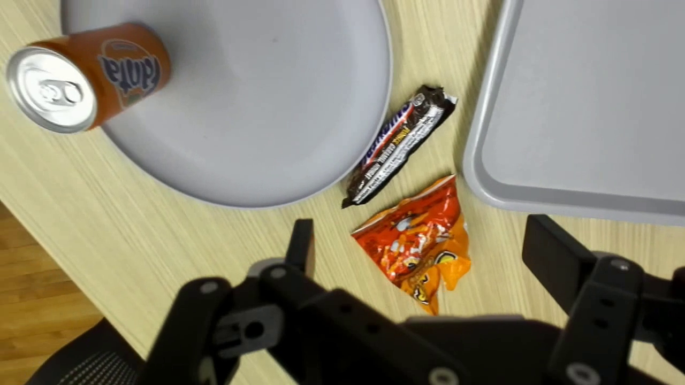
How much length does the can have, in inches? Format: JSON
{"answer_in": 4.3}

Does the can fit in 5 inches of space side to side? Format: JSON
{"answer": true}

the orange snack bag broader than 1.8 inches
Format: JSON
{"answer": true}

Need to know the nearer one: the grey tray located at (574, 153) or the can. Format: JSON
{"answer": "can"}

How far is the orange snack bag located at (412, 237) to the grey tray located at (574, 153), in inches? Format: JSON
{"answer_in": 6.6}

